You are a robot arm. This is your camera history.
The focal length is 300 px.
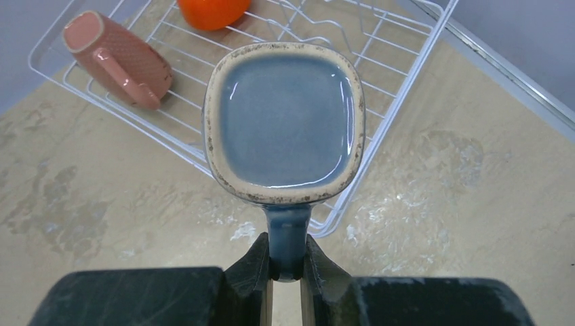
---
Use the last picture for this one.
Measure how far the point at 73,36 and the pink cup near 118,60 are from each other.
2.0 inches
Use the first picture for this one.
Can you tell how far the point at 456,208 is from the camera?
12.5 inches
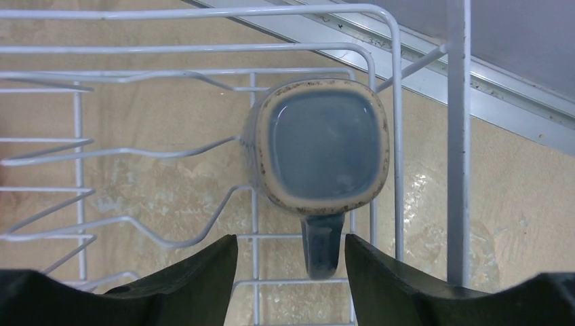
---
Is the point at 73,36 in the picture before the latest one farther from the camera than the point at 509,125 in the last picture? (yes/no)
yes
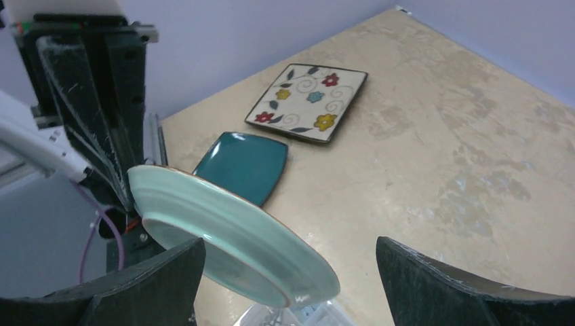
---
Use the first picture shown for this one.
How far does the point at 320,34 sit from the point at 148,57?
8.9 inches
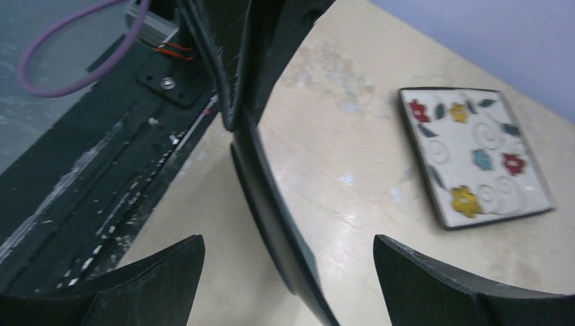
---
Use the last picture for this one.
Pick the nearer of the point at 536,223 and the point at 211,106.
the point at 211,106
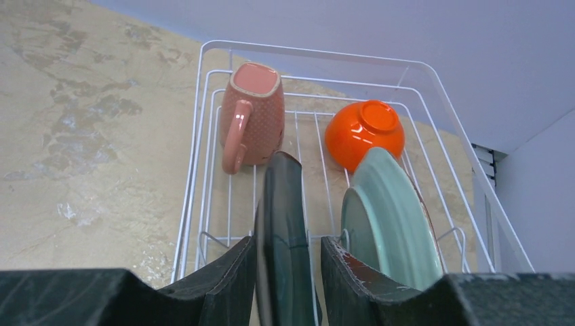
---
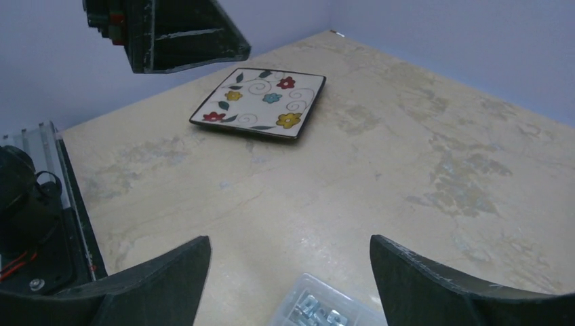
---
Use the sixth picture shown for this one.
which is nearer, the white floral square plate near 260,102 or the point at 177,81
the white floral square plate near 260,102
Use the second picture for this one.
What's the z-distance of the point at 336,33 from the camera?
8.3 inches
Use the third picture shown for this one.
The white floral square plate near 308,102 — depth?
25.5 inches
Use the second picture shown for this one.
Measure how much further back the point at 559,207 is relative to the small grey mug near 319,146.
4.3 inches
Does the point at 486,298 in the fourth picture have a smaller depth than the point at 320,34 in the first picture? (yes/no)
yes
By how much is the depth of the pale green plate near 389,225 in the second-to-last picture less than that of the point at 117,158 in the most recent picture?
13.0 inches
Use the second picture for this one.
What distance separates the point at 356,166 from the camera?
4.0 inches
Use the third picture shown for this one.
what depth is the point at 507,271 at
14.7 inches
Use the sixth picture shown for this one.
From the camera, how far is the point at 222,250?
14.5 inches
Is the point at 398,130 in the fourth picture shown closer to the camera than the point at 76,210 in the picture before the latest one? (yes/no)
no
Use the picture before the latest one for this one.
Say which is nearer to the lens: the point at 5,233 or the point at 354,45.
the point at 5,233
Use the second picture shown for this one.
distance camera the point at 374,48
8.5 inches
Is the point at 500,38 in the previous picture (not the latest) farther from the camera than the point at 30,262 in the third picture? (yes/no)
no
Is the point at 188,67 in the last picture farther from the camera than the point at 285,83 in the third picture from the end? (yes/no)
no
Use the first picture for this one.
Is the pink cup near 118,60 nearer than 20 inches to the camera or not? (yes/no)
yes
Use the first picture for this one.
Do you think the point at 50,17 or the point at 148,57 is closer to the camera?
the point at 148,57
